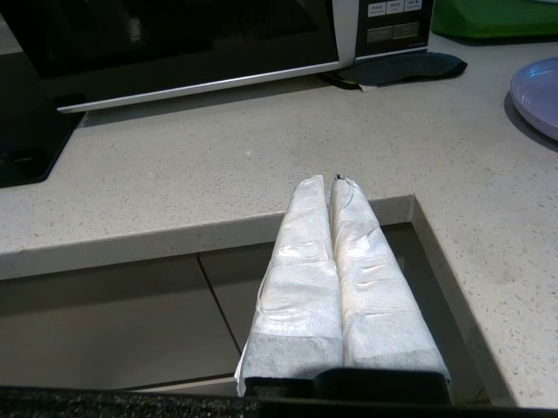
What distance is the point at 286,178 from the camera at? 375 millimetres
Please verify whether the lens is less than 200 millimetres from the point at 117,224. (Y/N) N
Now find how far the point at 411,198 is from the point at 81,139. 406 millimetres
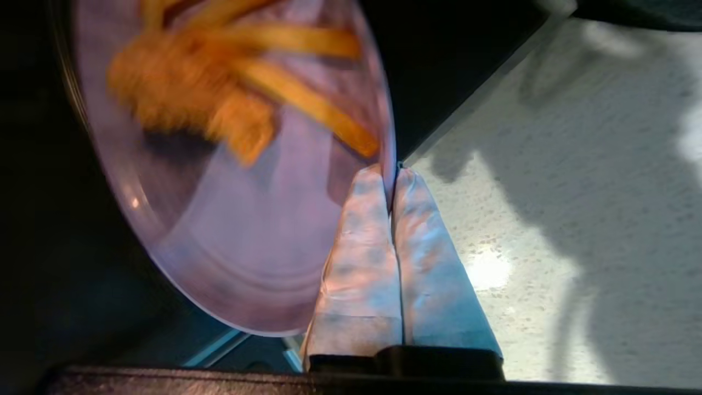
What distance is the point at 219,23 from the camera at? 164 millimetres
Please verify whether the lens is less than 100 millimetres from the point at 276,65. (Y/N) N
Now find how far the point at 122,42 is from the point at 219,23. 59 millimetres
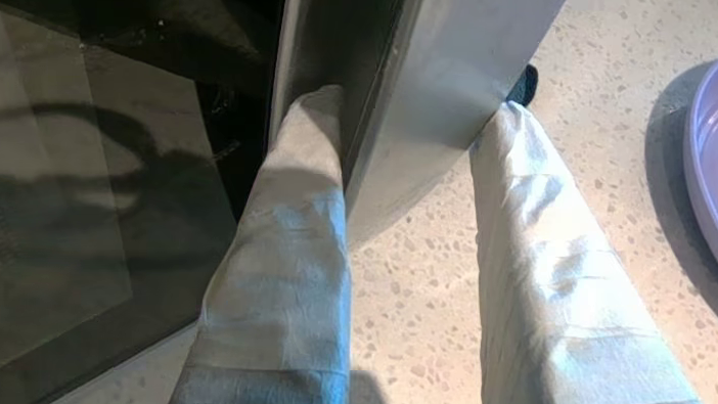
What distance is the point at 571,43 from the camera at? 333 millimetres
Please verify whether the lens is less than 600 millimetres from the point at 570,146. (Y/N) Y
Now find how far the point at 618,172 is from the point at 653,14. 120 millimetres
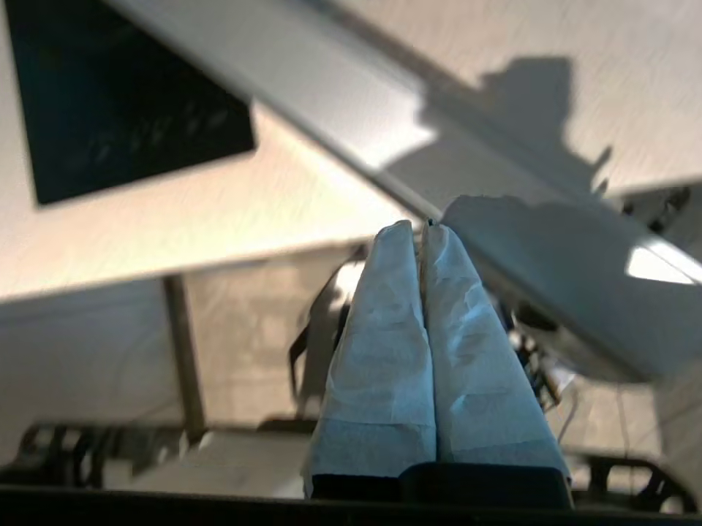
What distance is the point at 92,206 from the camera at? 546 millimetres
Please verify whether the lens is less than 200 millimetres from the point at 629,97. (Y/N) N
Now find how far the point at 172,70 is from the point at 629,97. 427 millimetres
